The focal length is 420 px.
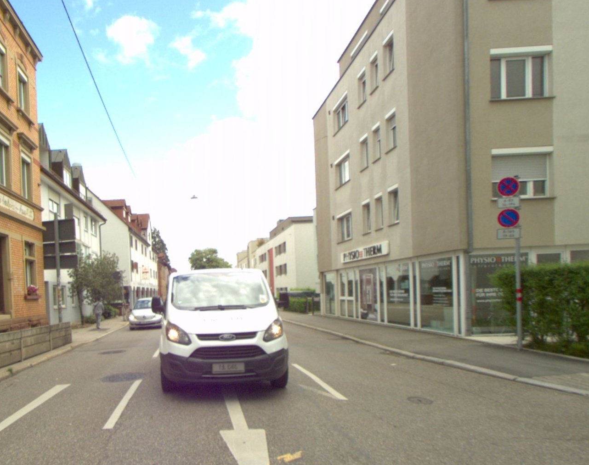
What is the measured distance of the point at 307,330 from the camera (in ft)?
60.3

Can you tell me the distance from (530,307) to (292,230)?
41719mm

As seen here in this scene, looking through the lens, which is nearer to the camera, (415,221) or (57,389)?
(57,389)

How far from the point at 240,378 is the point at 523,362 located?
21.7ft

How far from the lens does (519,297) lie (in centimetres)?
1033

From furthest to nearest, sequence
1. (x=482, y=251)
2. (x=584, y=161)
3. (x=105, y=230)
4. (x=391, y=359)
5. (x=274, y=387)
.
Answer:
(x=105, y=230) > (x=584, y=161) > (x=482, y=251) > (x=391, y=359) > (x=274, y=387)

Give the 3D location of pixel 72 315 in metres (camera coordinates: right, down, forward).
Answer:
(-14.22, 5.07, 23.95)

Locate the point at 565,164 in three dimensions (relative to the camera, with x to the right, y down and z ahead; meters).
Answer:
(6.97, -1.65, 14.28)

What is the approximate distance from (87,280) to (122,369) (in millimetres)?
15257

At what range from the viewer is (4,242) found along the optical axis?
1193 cm

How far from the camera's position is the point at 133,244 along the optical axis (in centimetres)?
4467

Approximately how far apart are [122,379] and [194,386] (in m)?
3.21

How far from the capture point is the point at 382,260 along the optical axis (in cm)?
1819

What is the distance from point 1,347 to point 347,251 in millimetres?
16636

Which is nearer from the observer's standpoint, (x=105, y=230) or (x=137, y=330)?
(x=137, y=330)

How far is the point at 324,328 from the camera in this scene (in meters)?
18.2

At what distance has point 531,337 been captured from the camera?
35.0ft

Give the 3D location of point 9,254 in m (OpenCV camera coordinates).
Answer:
(-9.33, 0.57, 12.00)

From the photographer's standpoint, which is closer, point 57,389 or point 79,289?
point 57,389

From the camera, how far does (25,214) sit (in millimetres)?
13659

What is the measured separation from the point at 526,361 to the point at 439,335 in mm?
4877

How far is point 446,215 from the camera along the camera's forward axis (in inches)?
557

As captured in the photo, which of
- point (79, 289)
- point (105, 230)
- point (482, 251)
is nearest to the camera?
point (482, 251)
